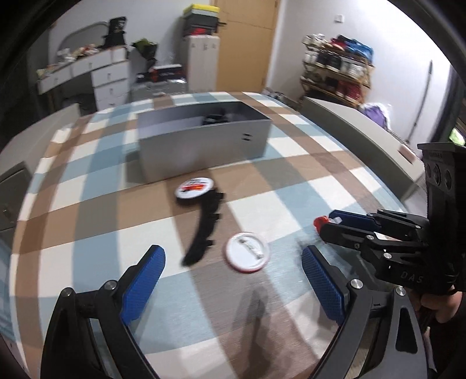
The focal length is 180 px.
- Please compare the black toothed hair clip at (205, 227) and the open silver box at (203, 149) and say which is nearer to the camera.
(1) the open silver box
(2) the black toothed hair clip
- (2) the black toothed hair clip
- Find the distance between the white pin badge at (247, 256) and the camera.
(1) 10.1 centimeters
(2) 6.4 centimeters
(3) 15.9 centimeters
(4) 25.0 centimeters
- (3) 15.9 centimeters
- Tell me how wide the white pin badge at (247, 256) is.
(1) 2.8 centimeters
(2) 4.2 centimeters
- (2) 4.2 centimeters
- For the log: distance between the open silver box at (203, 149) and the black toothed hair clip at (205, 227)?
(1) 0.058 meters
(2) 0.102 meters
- (2) 0.102 meters
